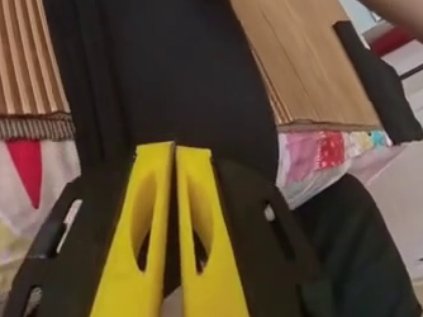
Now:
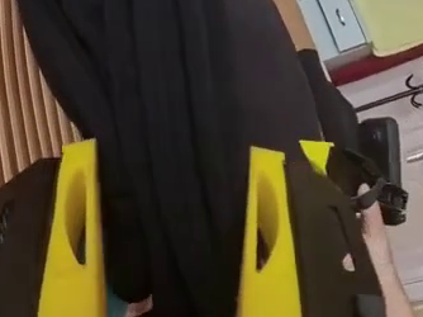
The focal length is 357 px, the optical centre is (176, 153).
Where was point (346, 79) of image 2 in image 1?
[391, 46]
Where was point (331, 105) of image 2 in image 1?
[374, 74]
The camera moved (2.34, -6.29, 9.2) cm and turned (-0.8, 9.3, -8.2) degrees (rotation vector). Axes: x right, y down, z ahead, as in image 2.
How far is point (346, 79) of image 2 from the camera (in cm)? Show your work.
In image 1: (391, 46)
Lens distortion: too large to triangulate
Depth by eye ≈ 244.2 cm
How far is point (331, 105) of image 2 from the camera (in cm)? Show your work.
In image 1: (374, 74)
Lens distortion: too large to triangulate
Depth by eye ≈ 99.6 cm
